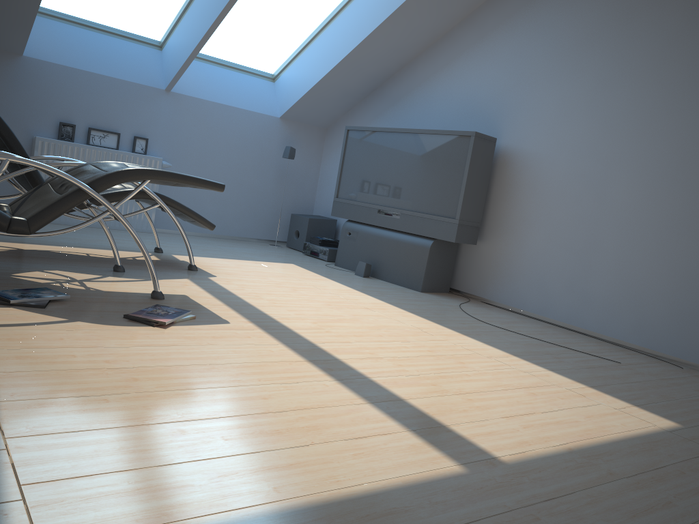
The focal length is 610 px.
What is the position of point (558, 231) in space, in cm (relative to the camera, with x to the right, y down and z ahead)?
(167, -24, 486)

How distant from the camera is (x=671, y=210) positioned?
4.16 metres

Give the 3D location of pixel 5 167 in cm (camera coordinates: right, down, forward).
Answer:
(-162, -44, 284)

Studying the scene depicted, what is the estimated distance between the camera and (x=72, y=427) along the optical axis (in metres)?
1.66

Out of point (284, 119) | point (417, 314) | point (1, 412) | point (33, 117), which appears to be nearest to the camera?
point (1, 412)

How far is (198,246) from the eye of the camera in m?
5.96

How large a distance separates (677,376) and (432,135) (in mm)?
2841

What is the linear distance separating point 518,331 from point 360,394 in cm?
225

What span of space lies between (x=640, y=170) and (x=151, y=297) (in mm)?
3450

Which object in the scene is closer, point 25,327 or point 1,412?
point 1,412

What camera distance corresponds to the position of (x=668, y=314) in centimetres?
413

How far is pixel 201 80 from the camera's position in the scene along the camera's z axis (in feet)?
21.9

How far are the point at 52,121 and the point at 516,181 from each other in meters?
4.36

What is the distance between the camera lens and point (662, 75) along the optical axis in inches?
168

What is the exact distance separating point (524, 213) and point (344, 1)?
2.94 metres

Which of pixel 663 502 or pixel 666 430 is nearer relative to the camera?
pixel 663 502

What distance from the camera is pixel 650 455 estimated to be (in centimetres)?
221

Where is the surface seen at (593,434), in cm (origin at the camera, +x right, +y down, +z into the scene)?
(94, 67, 233)

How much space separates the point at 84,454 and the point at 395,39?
211 inches

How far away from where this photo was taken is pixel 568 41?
4893 millimetres

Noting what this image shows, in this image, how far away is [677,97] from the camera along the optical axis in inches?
165

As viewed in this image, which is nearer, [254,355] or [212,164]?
[254,355]

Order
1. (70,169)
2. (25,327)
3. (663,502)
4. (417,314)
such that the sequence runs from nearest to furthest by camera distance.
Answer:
(663,502)
(25,327)
(70,169)
(417,314)
